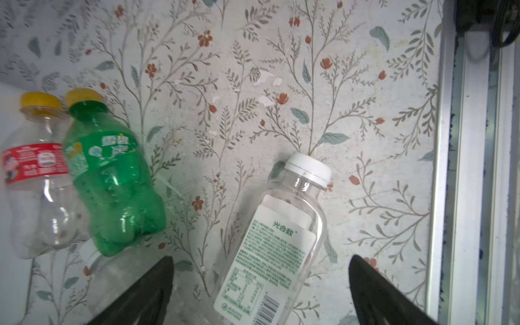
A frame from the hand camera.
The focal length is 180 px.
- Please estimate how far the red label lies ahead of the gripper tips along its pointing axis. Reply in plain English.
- Approximately 10cm.
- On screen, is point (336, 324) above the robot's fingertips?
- No.
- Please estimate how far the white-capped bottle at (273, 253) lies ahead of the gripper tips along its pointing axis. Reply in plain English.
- Approximately 4cm.
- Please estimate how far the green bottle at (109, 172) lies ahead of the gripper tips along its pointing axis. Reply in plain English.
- Approximately 8cm.
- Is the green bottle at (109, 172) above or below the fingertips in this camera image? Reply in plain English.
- The green bottle at (109, 172) appears above the fingertips in the camera image.
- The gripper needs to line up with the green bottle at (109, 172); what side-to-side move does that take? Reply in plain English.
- Should be 13cm to the left.
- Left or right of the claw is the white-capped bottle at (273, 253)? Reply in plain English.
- Right.
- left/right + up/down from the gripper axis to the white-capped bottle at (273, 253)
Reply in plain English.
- The gripper should go 1cm to the right and 4cm down.
